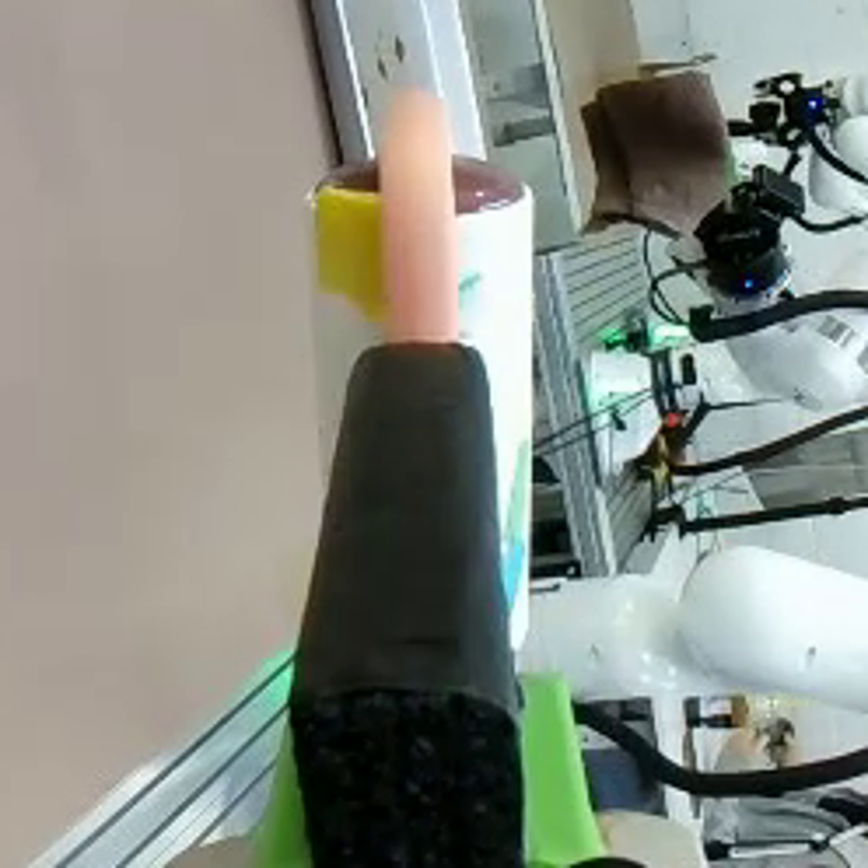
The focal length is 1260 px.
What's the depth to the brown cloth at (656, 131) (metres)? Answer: Roughly 1.025 metres from the viewpoint.
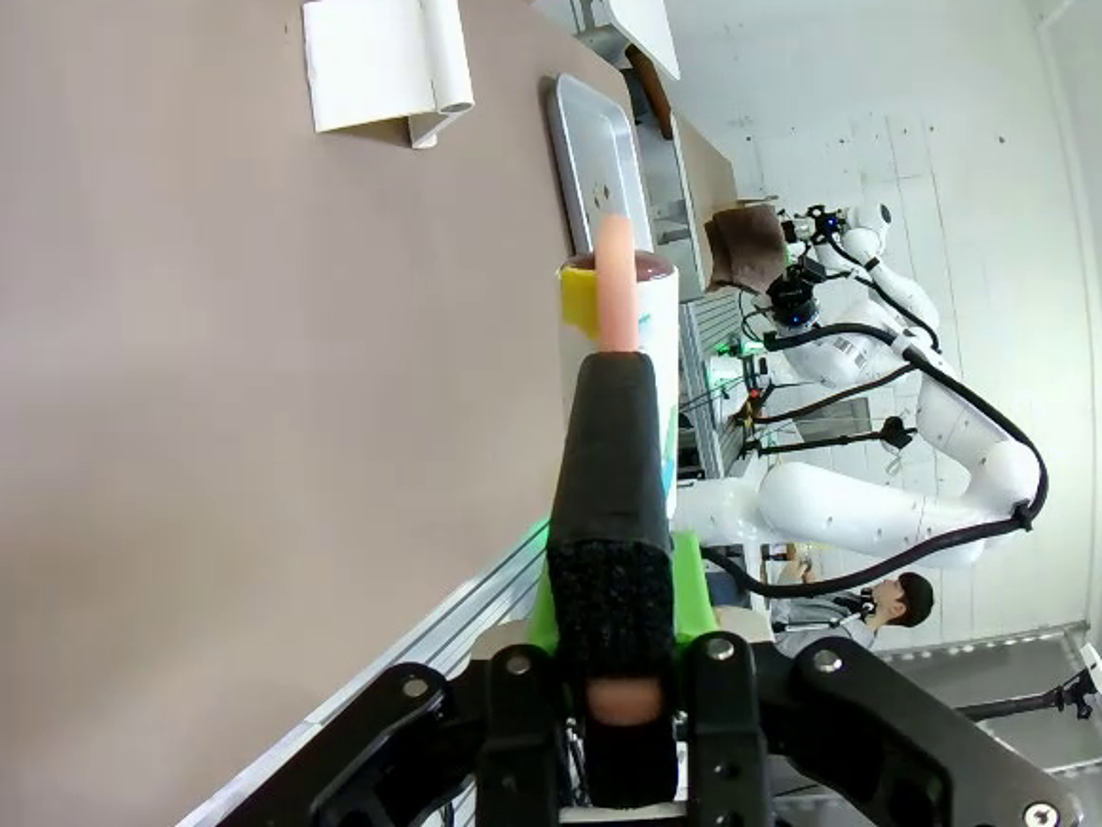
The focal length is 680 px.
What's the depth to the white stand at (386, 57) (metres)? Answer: Roughly 0.419 metres from the viewpoint.
